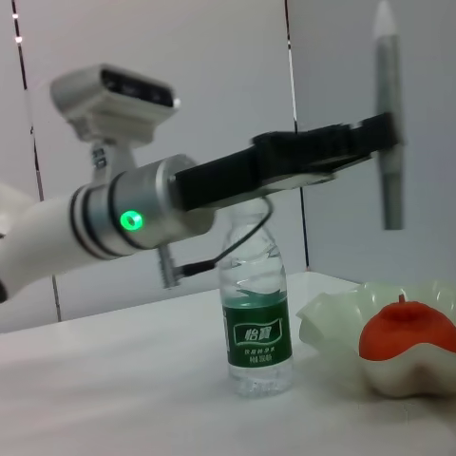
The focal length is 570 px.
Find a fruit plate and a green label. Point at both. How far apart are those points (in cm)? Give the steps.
Fruit plate: pixel (333, 320), depth ≈ 58.9 cm
Green label: pixel (257, 332), depth ≈ 49.9 cm
Difference in the image plane ≈ 7.2 cm
Depth difference = 58.9 − 49.9 = 9.0 cm
Straight-line distance = √(difference in the image plane² + depth difference²) = √(7.2² + 9.0²) = 11.5 cm
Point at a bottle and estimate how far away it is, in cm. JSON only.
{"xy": [251, 273], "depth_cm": 49.9}
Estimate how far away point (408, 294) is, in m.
0.63
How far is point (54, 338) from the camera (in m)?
0.75
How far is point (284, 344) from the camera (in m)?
0.51
